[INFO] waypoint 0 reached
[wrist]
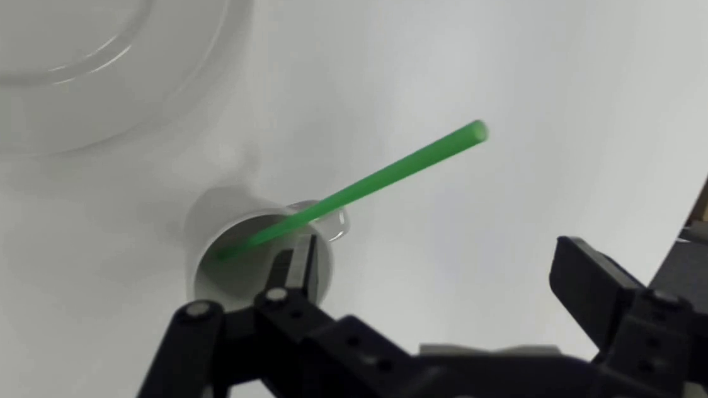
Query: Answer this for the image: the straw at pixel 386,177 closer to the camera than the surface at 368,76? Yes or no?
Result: Yes
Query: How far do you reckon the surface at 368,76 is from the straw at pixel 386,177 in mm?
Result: 216 millimeters
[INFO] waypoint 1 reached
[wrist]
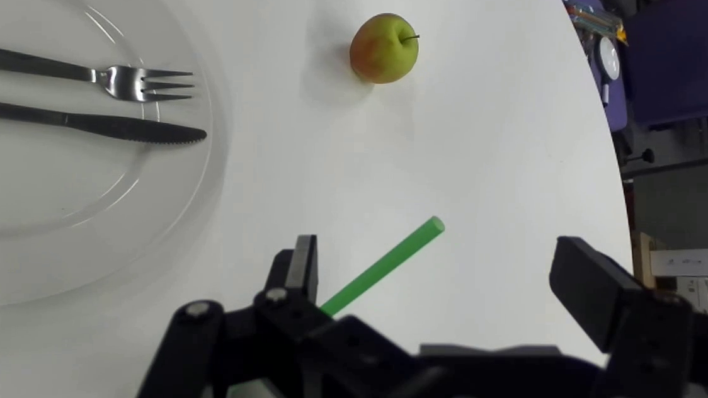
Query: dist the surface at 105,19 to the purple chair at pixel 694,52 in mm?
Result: 1676 millimeters
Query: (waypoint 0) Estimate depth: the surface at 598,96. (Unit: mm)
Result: 538 millimeters
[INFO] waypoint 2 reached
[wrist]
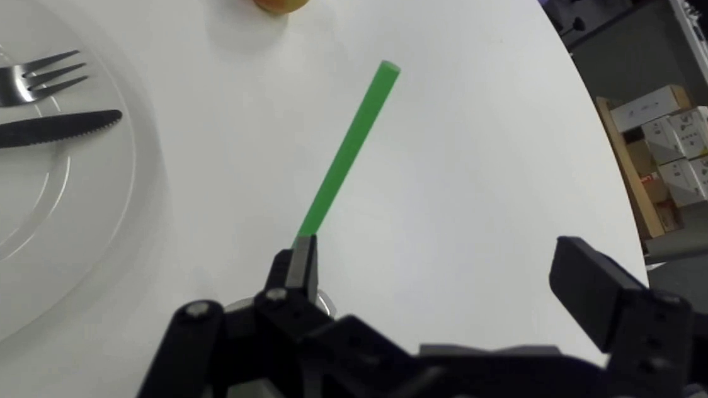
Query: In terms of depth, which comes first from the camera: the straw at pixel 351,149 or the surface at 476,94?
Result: The straw at pixel 351,149
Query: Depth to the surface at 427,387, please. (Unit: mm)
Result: 75 millimeters
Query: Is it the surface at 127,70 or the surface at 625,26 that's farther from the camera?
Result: The surface at 625,26
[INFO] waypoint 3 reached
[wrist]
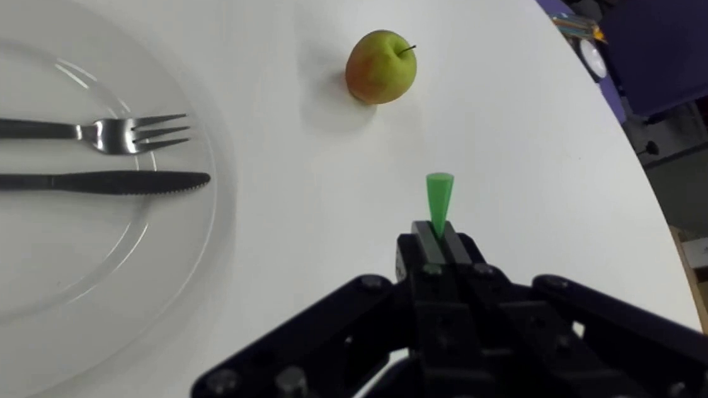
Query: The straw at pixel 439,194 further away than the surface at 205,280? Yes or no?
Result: No
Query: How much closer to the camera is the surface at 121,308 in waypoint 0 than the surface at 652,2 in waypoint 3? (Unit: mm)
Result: 1102 millimeters
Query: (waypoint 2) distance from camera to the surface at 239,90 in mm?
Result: 386 millimeters
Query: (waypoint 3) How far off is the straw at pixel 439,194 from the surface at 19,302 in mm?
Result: 231 millimeters
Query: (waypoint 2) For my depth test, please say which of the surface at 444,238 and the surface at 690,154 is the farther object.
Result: The surface at 690,154
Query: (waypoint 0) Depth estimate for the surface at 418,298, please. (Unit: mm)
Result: 480 millimeters
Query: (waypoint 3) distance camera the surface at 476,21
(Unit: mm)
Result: 666 millimeters
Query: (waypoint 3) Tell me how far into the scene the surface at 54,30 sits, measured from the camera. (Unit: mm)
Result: 279 millimeters
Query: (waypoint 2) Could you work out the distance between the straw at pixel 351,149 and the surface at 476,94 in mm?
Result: 497 millimeters
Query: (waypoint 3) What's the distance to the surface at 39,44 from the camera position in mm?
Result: 274 millimeters
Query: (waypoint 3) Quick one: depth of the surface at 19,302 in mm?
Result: 230 millimeters
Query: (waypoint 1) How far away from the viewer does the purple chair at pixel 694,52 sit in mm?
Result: 1375 millimeters
